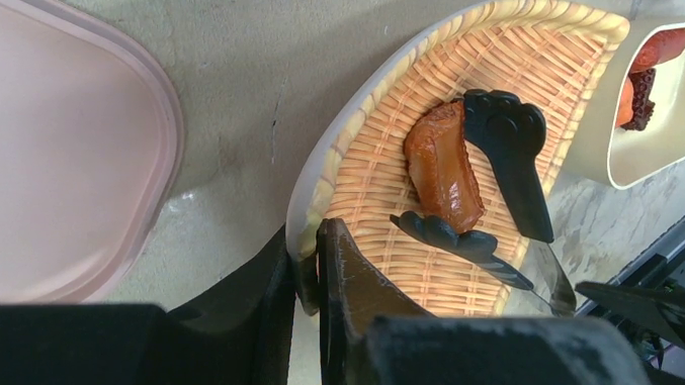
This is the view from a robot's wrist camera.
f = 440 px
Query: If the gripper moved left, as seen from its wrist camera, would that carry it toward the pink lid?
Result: Yes
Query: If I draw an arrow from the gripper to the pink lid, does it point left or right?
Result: Left
